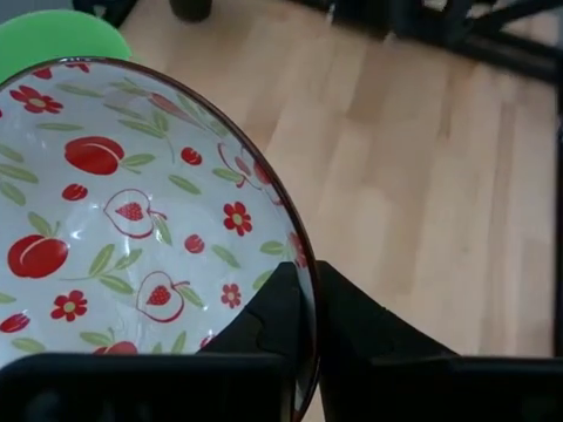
(1) Depth to the surface at column 55, row 21, please. Report lengths in centimetres.
Solution: 31.7 cm.
(2) Depth to the surface at column 257, row 131, please. Report lengths in centimetres.
Solution: 55.5 cm.
(3) Depth to the surface at column 68, row 242, please. Report lengths in centimetres.
Solution: 15.1 cm.
(4) Depth to the surface at column 493, row 324, please. Report lengths in centimetres.
Solution: 47.5 cm.
(5) Depth to the surface at column 535, row 294, please. Report lengths in centimetres.
Solution: 50.5 cm.
(6) Depth to the surface at column 521, row 133, please. Report lengths in centimetres.
Solution: 62.1 cm.
(7) How far apart, point to point, are the surface at column 68, row 242 and the surface at column 535, row 294 in centimetres?
Solution: 55.8 cm.
(8) How far is the surface at column 488, row 291 from me, looking through this camera in centimetres?
Solution: 49.7 cm.
